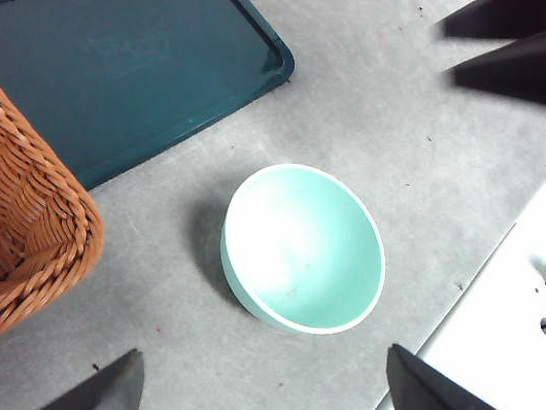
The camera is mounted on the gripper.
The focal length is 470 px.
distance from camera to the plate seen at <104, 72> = 13.8 inches
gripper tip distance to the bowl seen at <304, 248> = 10.1 inches
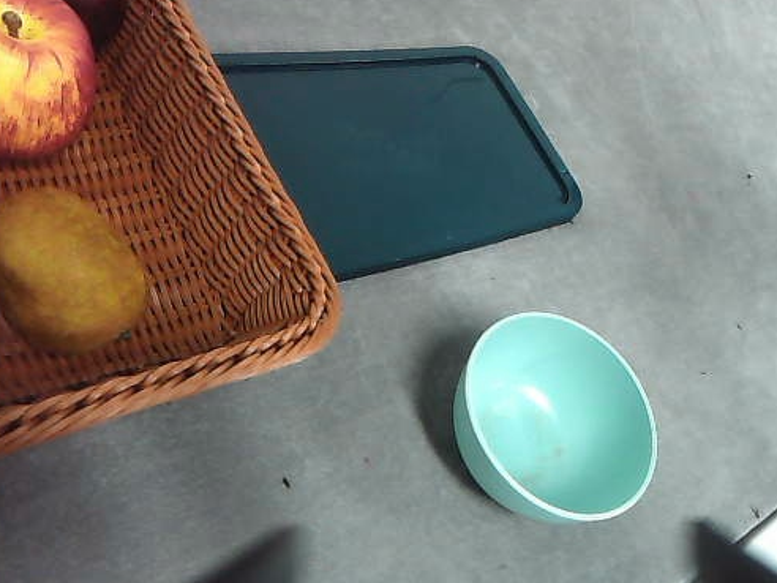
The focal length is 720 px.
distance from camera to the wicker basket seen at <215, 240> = 14.2 inches
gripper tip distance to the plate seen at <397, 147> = 15.9 inches
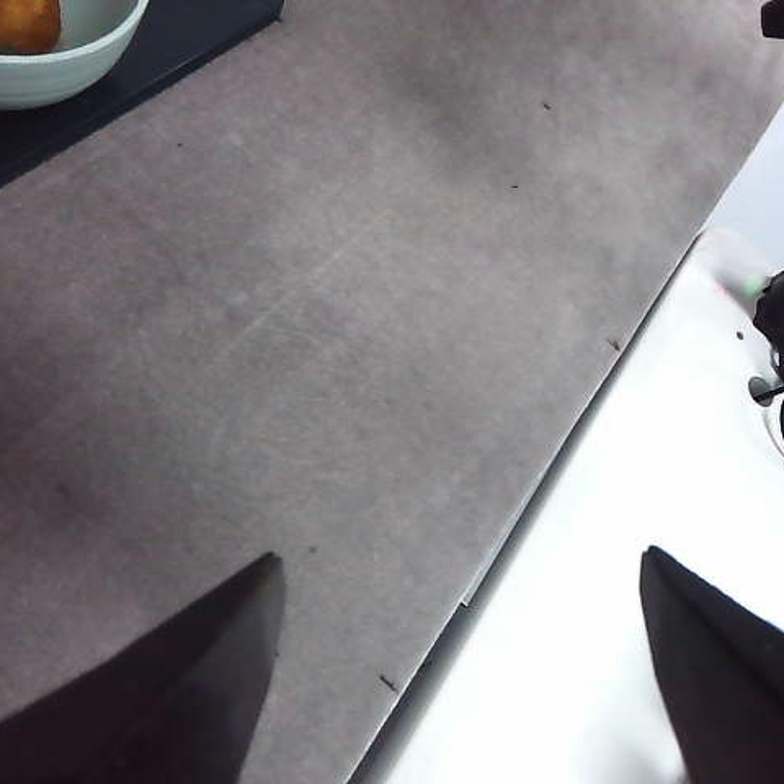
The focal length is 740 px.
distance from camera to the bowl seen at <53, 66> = 10.4 inches
